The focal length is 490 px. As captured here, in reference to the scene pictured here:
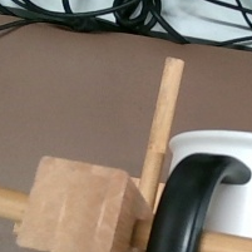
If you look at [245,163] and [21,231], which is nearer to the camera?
[21,231]

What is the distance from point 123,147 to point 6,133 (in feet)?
0.39

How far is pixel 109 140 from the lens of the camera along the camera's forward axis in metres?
0.49

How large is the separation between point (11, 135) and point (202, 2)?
0.25 metres

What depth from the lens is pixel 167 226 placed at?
5.60 inches

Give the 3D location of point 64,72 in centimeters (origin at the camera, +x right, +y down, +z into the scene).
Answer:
(-6.2, -5.6, 52.5)

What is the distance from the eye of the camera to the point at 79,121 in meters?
0.51

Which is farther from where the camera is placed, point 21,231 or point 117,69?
point 117,69

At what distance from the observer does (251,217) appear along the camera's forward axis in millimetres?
162

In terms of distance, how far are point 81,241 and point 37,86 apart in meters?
0.41

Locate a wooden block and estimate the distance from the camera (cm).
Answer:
(79, 210), 13.3 cm

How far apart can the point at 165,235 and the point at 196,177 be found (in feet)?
0.07

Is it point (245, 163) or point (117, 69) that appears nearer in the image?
point (245, 163)

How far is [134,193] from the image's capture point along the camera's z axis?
14.7 cm

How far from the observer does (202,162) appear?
155mm

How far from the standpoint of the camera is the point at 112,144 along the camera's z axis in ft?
1.62

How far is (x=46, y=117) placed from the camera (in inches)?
20.08

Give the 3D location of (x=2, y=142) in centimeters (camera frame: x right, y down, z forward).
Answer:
(-12.2, 1.7, 50.6)
